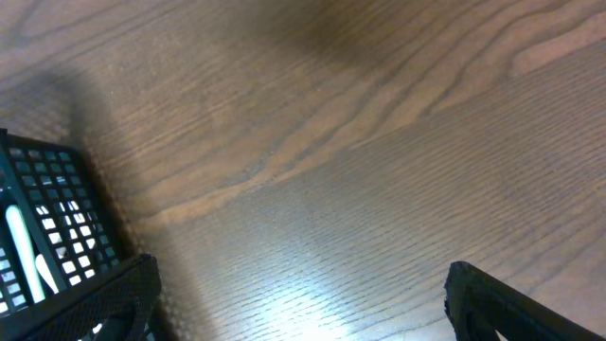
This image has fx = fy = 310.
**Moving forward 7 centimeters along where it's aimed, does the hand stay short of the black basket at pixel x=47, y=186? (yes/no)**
Yes

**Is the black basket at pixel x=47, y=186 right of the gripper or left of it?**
Left

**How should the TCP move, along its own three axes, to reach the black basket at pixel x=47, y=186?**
20.2 centimeters to the left, 4.1 centimeters down, 14.1 centimeters forward

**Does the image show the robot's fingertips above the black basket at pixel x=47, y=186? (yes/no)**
No

